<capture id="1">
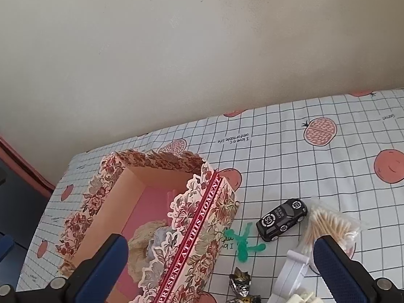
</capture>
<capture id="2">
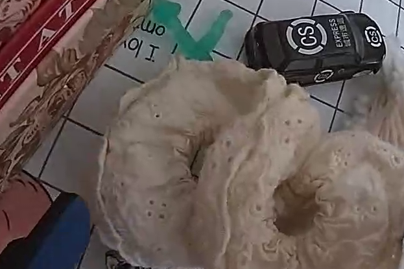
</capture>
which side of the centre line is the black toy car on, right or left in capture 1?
right
